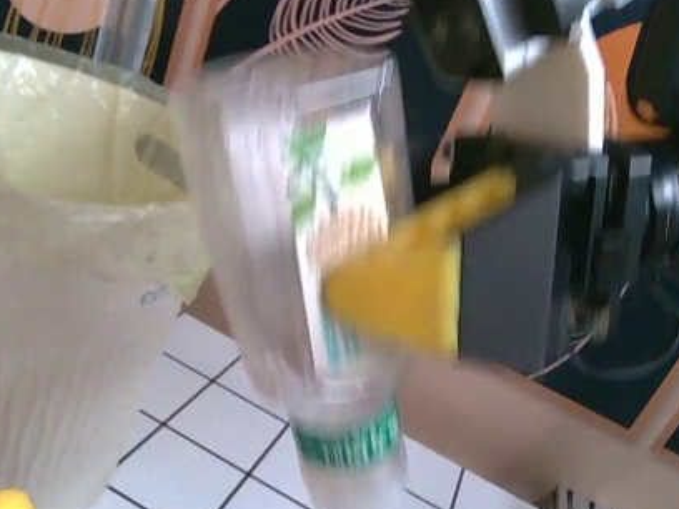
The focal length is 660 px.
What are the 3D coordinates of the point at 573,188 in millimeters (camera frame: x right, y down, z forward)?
(68, -19, 190)

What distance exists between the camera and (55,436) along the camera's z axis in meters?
0.442

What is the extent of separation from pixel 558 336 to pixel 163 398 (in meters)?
0.570

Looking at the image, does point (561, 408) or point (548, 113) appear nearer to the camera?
point (548, 113)

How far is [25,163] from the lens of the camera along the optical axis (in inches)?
22.33

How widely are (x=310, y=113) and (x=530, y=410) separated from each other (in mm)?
709

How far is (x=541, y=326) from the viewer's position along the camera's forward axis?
189 mm

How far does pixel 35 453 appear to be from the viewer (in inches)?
17.32

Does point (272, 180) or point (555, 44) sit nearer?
point (272, 180)

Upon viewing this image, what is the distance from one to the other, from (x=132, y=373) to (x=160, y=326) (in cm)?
3.9

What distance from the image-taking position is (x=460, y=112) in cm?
73.9

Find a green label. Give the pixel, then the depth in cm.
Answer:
[298, 198], 18.0 cm

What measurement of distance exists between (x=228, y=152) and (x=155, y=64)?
0.728 meters

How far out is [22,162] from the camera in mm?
566

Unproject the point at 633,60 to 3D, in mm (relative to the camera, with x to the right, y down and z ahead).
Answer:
(116, -76, 260)

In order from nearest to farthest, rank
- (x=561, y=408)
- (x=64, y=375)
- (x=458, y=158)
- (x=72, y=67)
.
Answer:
(x=458, y=158)
(x=64, y=375)
(x=72, y=67)
(x=561, y=408)

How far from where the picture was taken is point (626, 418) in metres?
0.768

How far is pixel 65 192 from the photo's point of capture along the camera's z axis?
0.584 metres
